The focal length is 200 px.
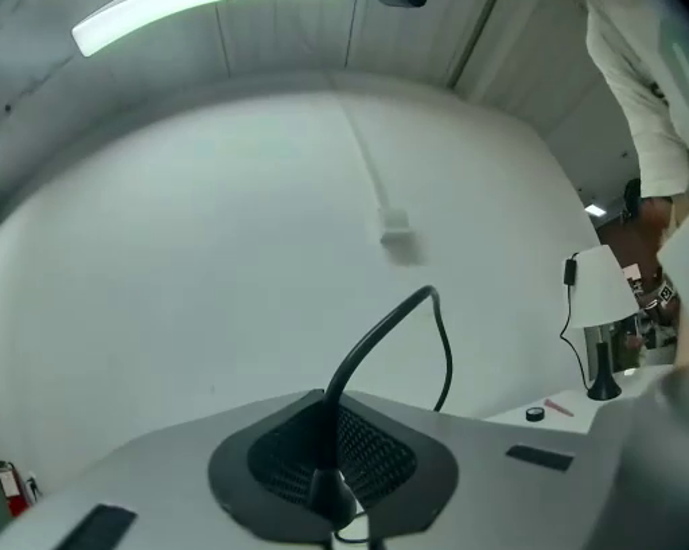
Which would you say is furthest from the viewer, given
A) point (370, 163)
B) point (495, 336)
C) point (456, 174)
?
point (456, 174)

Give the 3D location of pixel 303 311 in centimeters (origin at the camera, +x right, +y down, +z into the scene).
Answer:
(-9.8, 8.7, 47.4)

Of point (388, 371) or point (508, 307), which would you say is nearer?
point (388, 371)

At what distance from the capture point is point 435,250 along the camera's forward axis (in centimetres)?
59.6

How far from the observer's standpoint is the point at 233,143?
0.63 meters

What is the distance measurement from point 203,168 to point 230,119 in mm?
322

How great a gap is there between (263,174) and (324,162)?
21.0 centimetres

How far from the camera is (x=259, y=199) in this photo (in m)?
0.56

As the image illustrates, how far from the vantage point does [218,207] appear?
53.0cm

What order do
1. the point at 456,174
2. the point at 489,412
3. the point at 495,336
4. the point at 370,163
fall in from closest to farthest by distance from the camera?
the point at 489,412, the point at 495,336, the point at 370,163, the point at 456,174

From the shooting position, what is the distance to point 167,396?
0.34 meters

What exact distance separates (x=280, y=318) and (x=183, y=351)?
0.26 m

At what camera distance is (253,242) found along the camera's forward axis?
511mm

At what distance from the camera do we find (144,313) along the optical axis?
393 millimetres

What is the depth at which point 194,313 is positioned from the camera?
423mm

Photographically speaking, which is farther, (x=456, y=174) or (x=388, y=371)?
(x=456, y=174)

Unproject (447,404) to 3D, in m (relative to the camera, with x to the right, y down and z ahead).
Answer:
(0.276, 0.330, 0.447)

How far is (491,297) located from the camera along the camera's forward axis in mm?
579

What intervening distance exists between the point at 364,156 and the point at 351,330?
59.9 centimetres

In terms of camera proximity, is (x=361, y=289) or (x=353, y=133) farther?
(x=353, y=133)

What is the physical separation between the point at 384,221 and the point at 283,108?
2.376 feet

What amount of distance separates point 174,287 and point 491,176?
1293mm

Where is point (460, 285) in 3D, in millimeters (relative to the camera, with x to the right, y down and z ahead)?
(349, 29, 572)
